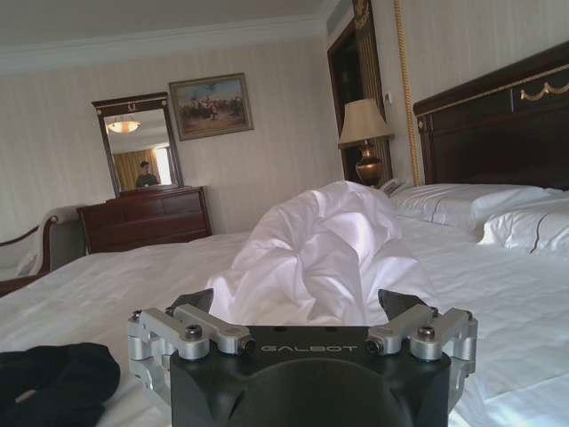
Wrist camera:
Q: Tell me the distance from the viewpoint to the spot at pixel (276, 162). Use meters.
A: 3.873 meters
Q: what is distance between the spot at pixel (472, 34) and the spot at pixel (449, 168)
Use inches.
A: 27.6 inches
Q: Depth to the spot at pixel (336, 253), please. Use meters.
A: 0.497 meters
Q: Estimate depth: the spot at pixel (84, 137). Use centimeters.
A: 353.5 centimeters
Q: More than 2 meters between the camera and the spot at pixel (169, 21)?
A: yep
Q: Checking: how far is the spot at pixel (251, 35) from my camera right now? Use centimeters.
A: 368.6 centimeters
